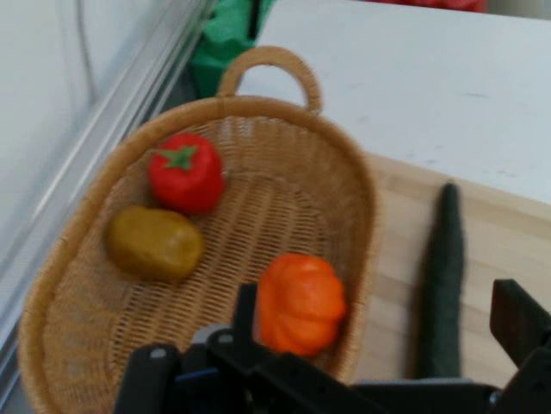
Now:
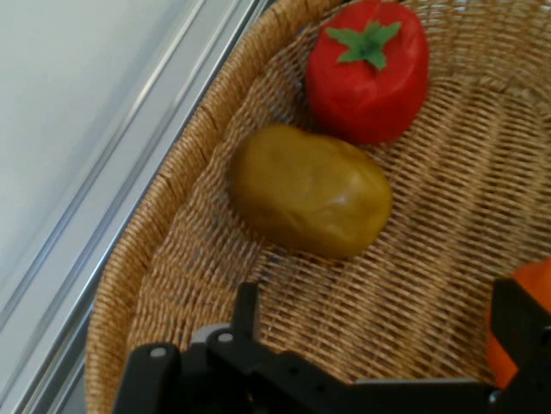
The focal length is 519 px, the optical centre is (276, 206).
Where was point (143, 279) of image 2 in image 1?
[51, 301]
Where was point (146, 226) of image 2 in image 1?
[52, 268]
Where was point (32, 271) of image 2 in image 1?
out of view
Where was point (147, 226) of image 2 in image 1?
[52, 268]
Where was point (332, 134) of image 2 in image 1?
[169, 209]
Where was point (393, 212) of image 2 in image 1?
[209, 252]
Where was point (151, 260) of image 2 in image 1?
[55, 290]
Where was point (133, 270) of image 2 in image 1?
[45, 295]
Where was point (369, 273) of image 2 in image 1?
[197, 289]
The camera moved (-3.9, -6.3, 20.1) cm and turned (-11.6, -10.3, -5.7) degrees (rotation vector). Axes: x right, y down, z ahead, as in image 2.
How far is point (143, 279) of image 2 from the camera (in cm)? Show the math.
Match in image 1: (51, 301)
Lens distortion: small
Without the rotation = (51, 301) rotated by (11.6, 10.3, 5.7) degrees = (154, 176)
Shift in y = 176 - 279 = -103 px
Pixels from centre = 176 - 206 = -30 px
Depth = (focal length * move down - pixels from centre * move ahead) / shift = (519 * (-6.3) - (-30) * 20.1) / (-103) = (-3269.7 - (-603)) / (-103) = -2666.7 / (-103) = 25.9 cm
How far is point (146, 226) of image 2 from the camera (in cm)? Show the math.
Match in image 1: (52, 268)
Lens distortion: small
Without the rotation = (52, 268) rotated by (11.6, 10.3, 5.7) degrees = (156, 145)
Shift in y = 145 - 226 = -81 px
Pixels from centre = 145 - 206 = -61 px
Depth = (focal length * move down - pixels from centre * move ahead) / shift = (519 * (-6.3) - (-61) * 20.1) / (-81) = (-3269.7 - (-1226.1)) / (-81) = -2043.6 / (-81) = 25.2 cm
